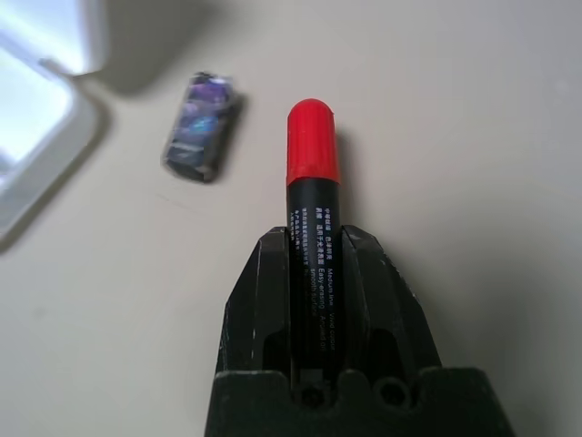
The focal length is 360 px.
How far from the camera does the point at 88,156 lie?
15.3 centimetres

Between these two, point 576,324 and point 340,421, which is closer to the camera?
point 340,421

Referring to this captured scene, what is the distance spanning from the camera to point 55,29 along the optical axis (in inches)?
5.35

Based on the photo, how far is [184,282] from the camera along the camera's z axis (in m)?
0.133

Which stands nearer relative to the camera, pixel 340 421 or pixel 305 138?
pixel 340 421

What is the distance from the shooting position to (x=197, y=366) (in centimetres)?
12.4

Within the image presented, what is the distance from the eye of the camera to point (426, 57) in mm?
146

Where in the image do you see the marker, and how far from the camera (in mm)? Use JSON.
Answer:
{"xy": [311, 182], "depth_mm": 113}

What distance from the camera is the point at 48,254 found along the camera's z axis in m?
0.142

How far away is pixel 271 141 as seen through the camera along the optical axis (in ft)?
0.473

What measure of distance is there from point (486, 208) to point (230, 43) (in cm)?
12.6

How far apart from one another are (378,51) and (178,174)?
0.318 feet

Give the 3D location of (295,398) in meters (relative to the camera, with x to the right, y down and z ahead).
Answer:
(0.002, 0.029, 0.058)

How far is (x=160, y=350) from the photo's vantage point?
0.418 ft

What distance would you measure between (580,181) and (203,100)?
140 mm

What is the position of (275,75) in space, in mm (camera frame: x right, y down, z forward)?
(-4, -61, 152)

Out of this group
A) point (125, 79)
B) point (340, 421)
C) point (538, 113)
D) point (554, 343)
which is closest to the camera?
point (340, 421)

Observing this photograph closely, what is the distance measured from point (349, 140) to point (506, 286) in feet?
0.246
